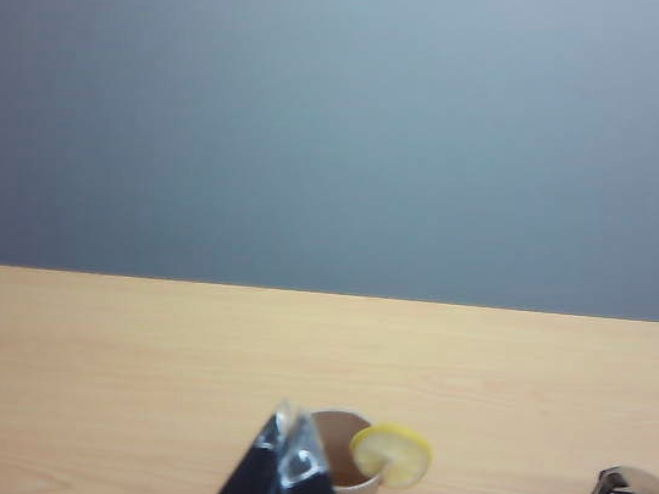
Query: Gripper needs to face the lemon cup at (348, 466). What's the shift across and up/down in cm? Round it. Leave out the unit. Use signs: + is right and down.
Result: (+1, +28)
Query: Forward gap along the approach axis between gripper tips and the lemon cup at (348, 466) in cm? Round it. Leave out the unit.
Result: 21
